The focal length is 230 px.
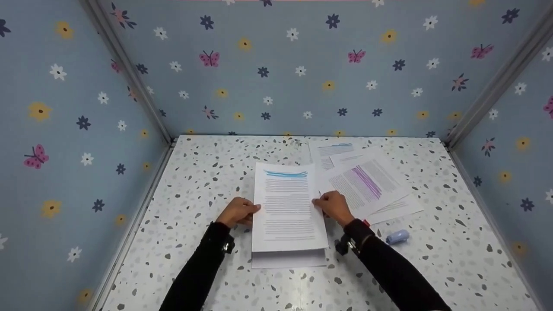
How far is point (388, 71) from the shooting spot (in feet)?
2.438

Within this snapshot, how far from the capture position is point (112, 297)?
1.958 ft

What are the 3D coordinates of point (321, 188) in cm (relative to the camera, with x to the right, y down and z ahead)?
(13.6, 10.5, 79.5)

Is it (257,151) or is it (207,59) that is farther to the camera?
(257,151)

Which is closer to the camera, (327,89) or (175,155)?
(327,89)

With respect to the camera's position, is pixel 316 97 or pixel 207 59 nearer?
pixel 207 59

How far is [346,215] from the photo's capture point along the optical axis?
602mm

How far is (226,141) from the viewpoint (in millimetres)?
951

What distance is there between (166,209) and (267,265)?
0.386 meters

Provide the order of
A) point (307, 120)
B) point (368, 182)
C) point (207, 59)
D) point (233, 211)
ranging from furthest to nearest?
point (307, 120)
point (368, 182)
point (207, 59)
point (233, 211)

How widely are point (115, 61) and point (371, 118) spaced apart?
2.945ft

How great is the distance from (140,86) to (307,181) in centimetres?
66.9

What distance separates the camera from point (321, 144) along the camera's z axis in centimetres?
93.3

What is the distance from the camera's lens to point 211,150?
36.19 inches

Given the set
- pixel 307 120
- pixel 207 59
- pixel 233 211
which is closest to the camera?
pixel 233 211

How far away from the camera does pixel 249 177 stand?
32.78 inches

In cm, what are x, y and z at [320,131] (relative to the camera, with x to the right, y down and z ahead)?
(15.6, -11.2, 94.9)

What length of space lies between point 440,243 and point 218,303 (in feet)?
2.142

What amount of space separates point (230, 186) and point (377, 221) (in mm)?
507

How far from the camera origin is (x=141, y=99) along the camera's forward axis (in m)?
0.821

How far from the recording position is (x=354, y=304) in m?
0.578

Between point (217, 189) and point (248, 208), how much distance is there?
0.201 m

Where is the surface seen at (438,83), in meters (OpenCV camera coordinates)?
(0.528, -0.254, 0.771)
